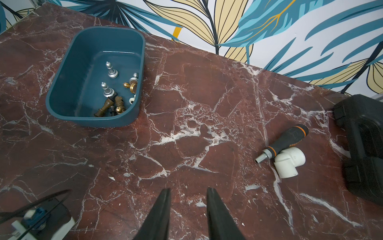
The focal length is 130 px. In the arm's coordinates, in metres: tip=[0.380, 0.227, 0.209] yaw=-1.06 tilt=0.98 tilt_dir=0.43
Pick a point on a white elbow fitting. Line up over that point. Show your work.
White elbow fitting: at (290, 163)
Going straight down, the gripper lands at: (176, 198)
Offset right in the image ≈ 0.234 m
Offset up in the image ≈ 0.062 m
Image right, in the arm's axes = (cos(yaw), sin(yaw)) = (cos(-1.06), sin(-1.06)) = (0.489, -0.872)
Image up, in the arm's axes = (-sin(yaw), cos(yaw)) = (0.872, 0.489)
Move = offset right × image right + offset up × image up = 0.234 × (0.489, -0.872) + 0.062 × (0.872, 0.489) = (0.168, -0.174) m
Goal = tip + move = (0.380, 0.227) + (0.168, -0.174) = (0.548, 0.053) m
Length of the move = √(0.168² + (-0.174)²) = 0.242 m
Already lined up (within 0.02 m)? 0.242 ≥ 0.02, so no
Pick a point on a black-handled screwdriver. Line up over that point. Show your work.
Black-handled screwdriver: at (287, 139)
Going straight down, the gripper lands at: (176, 198)
Offset right in the image ≈ 0.250 m
Offset up in the image ≈ 0.113 m
Image right, in the arm's axes = (cos(yaw), sin(yaw)) = (cos(-1.06), sin(-1.06)) = (0.489, -0.872)
Image up, in the arm's axes = (-sin(yaw), cos(yaw)) = (0.872, 0.489)
Move = offset right × image right + offset up × image up = 0.250 × (0.489, -0.872) + 0.113 × (0.872, 0.489) = (0.221, -0.163) m
Goal = tip + move = (0.380, 0.227) + (0.221, -0.163) = (0.601, 0.064) m
Length of the move = √(0.221² + (-0.163)²) = 0.275 m
Already lined up (within 0.02 m)? 0.275 ≥ 0.02, so no
